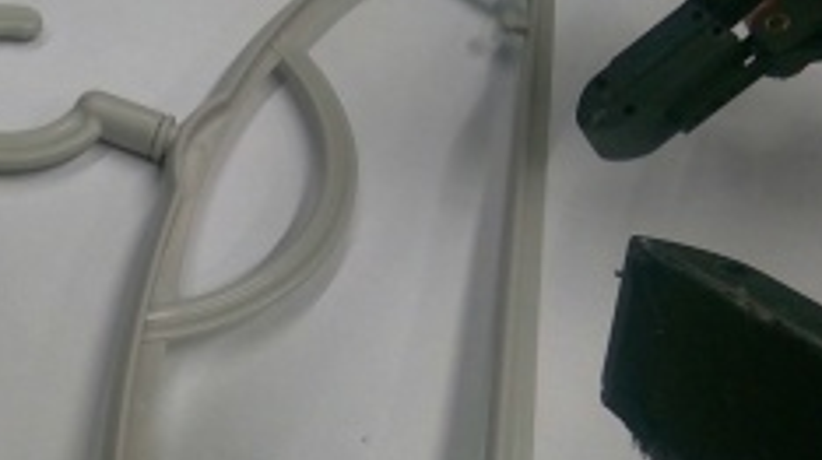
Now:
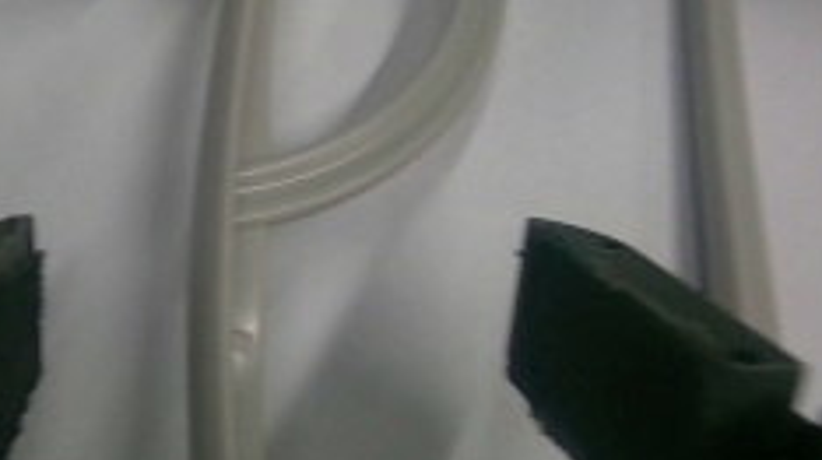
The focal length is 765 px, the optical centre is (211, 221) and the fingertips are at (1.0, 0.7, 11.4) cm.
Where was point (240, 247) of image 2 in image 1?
[143, 354]
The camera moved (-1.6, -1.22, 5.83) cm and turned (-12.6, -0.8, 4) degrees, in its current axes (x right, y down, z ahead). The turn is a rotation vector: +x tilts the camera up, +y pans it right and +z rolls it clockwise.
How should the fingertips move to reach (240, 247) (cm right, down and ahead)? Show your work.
Match in image 1: (143, 354)
Lens distortion: small
Corrected for the turn = (143, 354) rotated by (12.6, 0.8, -4) degrees = (158, 188)
Disparity in x = 158 - 240 = -82 px
Pixels from centre = 158 - 211 = -53 px
Depth = (focal length × move right - pixels from centre × move ahead) / disparity = (765 × (-1.6) - (-53) × 5.83) / (-82) = (-1224 - (-308.99)) / (-82) = -915.01 / (-82) = 11.2 cm
Right of the camera = (x - centre x) × depth / focal length = (240 - 211) × 11.2 / 765 = 0.4 cm
Down from the camera = (y - centre y) × depth / focal length = (247 - 221) × 11.2 / 765 = 0.4 cm
Offset = (right, down, depth) - fingertips = (0.4, 0.4, 11.2) - (1.0, 0.7, 11.4) = (-0.6, -0.3, -0.2) cm
Would the fingertips close on that exact spot? yes
